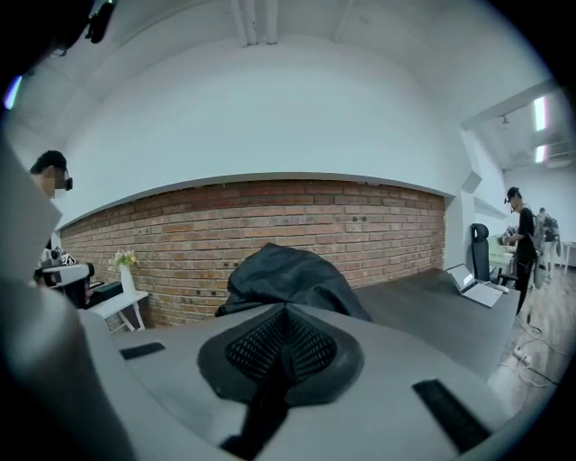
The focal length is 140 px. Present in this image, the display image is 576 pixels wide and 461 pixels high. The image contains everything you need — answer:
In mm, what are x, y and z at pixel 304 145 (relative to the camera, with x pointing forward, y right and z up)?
(617, 84, 447)

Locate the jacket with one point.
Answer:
[278,271]

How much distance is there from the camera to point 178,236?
27.82 inches

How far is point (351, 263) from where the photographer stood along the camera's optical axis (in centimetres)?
79.1

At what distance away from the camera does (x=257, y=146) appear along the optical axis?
600mm

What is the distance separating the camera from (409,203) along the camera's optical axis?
0.803 metres

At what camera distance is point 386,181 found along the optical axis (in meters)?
0.690

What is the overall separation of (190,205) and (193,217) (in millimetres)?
77

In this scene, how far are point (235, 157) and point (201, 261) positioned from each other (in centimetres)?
61.8

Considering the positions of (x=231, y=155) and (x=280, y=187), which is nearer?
(x=231, y=155)

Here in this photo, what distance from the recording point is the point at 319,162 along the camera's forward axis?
2.057 ft

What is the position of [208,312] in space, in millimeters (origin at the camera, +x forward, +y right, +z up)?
(740, -520, -519)

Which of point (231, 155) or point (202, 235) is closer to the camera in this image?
point (231, 155)

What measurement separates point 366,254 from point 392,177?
1.643ft

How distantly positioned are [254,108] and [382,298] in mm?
1310

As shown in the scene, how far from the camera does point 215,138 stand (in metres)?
0.580

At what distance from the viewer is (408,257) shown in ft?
2.711
